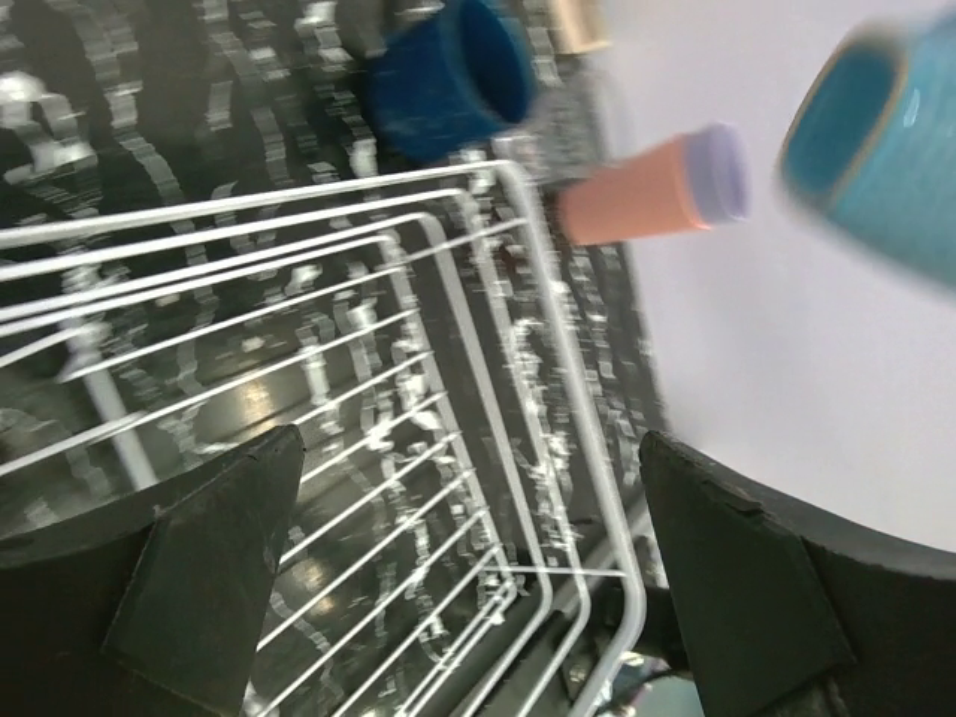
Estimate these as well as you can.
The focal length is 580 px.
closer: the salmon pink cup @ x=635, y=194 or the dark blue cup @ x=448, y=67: the dark blue cup
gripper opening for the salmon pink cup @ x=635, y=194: 8 centimetres
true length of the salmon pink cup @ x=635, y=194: 18 centimetres
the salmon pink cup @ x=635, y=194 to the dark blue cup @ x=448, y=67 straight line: 24 centimetres
